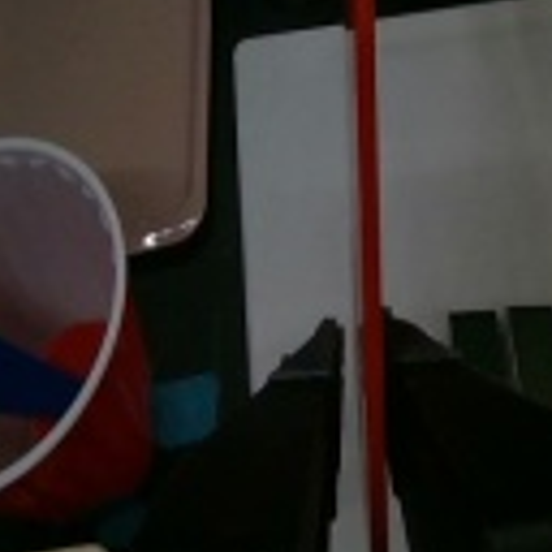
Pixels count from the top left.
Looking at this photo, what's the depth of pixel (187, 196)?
34.8 cm
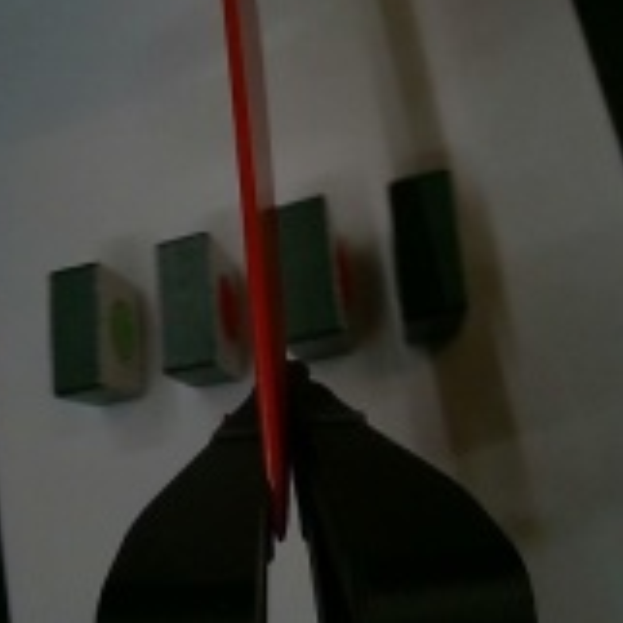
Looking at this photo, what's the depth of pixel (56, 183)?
26.0 cm
